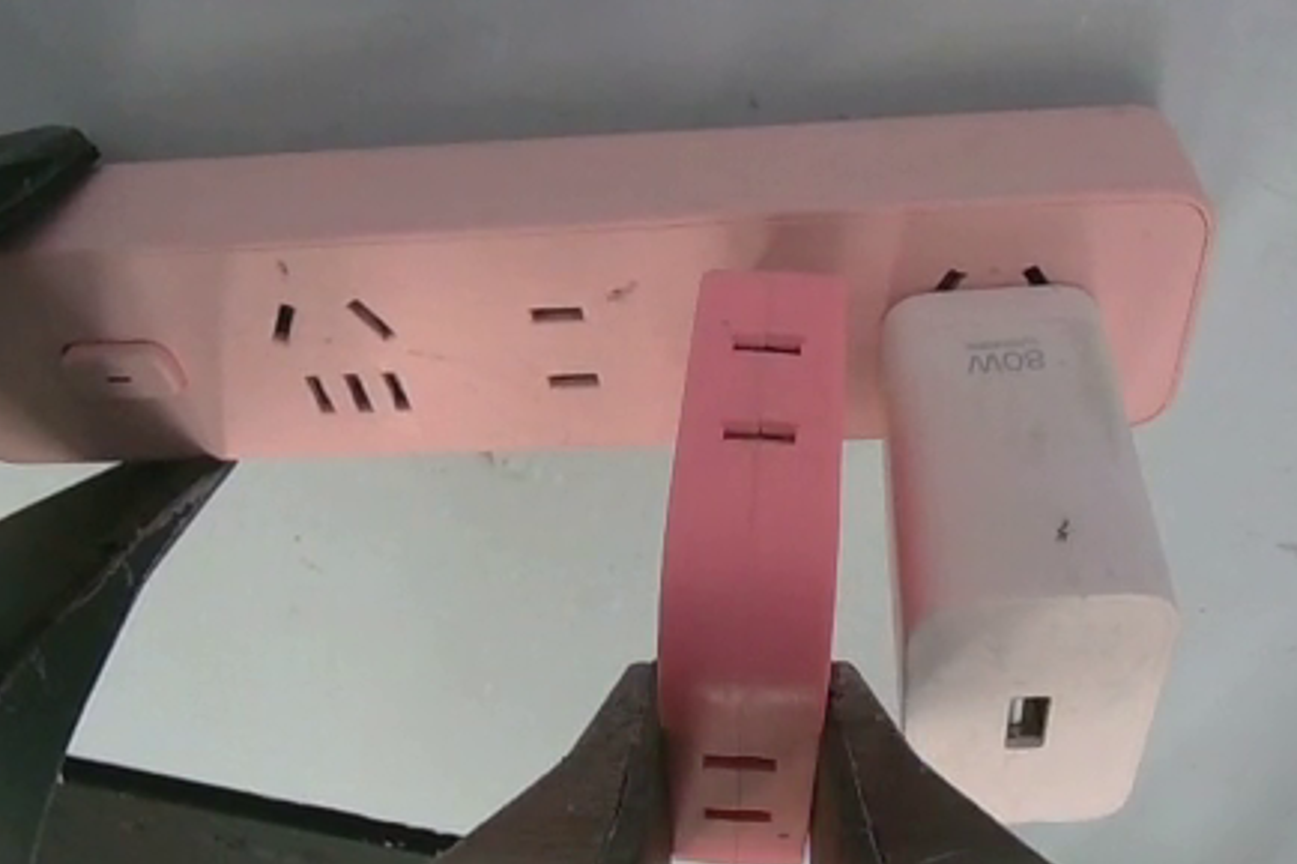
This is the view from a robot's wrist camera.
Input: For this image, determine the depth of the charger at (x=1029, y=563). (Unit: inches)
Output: Approximately 5.4 in
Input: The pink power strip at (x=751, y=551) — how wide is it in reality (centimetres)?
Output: Approximately 1.8 cm
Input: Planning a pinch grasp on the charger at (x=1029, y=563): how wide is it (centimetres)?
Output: Approximately 3.1 cm
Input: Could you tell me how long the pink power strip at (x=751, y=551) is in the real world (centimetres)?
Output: Approximately 6.9 cm
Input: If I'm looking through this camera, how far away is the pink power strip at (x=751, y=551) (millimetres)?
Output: Approximately 118 mm
